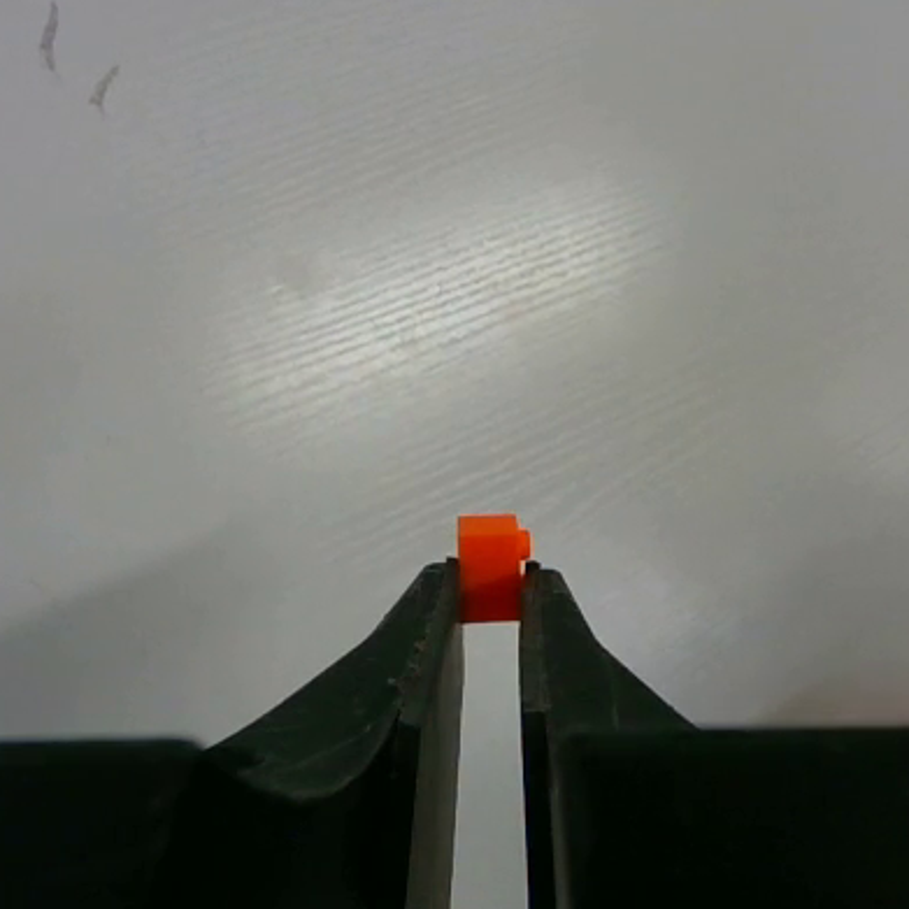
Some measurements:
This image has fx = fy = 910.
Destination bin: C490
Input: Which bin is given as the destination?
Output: The destination bin is C490.
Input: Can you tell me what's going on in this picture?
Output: A dark two-fingered gripper is holding a small bright orange block above a pale, shiny surface.
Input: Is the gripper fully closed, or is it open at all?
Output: Slightly open, around an object
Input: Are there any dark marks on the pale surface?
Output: Yes, there are a couple of dark marks near the top left corner.
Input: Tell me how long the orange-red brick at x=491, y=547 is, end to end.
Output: 18 mm
